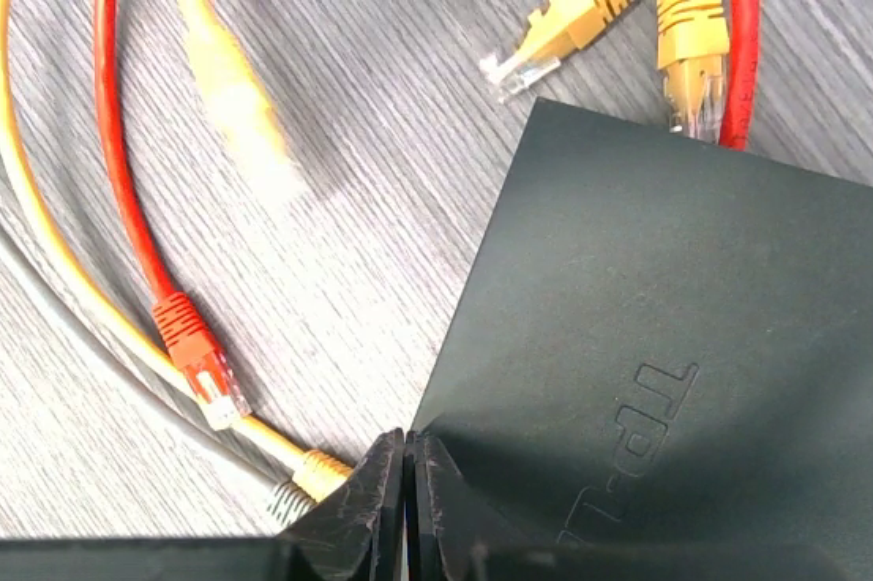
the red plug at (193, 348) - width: 0.5 inches
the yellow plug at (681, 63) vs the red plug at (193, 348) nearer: the yellow plug
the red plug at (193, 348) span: 1.7 inches
